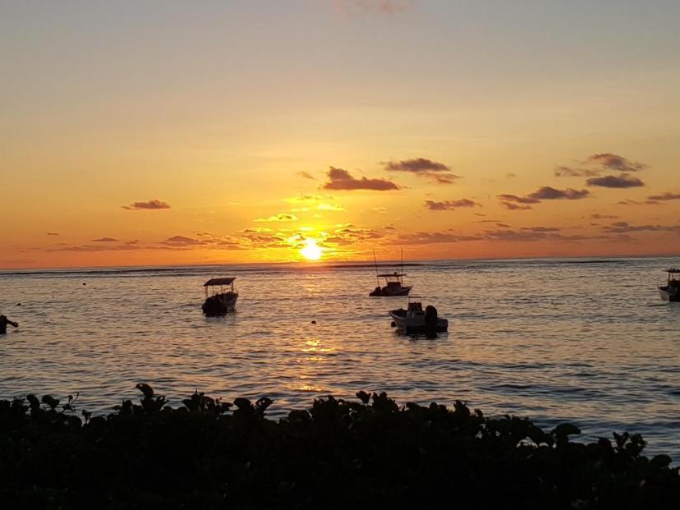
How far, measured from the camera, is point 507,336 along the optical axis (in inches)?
2367

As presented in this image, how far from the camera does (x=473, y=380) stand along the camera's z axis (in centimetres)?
3873

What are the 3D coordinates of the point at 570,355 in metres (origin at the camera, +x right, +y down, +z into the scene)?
(13.89, 6.03, 47.74)

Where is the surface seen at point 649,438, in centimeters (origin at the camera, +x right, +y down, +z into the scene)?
(960, 568, 2474)

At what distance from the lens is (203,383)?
38.9 meters

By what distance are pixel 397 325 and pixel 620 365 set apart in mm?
25164

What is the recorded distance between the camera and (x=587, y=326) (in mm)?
66887

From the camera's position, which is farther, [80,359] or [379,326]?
[379,326]

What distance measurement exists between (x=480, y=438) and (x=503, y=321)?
2722 inches

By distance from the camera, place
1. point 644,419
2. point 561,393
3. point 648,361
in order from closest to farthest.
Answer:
point 644,419, point 561,393, point 648,361

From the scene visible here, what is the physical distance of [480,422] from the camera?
6.80 metres

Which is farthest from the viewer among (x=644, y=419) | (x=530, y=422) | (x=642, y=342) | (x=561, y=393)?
(x=642, y=342)

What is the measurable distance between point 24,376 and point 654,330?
153ft

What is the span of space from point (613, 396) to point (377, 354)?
21.0 meters

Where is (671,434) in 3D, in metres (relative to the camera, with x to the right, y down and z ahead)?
(10.54, 5.68, 25.34)

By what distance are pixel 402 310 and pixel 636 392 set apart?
33929mm

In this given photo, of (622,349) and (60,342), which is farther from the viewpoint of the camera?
(60,342)

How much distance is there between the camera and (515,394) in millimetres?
33930

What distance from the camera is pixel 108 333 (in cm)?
6857

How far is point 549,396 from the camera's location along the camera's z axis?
33.4m

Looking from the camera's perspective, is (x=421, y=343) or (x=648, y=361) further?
(x=421, y=343)

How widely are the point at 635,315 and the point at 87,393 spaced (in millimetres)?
59275

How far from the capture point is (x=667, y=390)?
34.5m
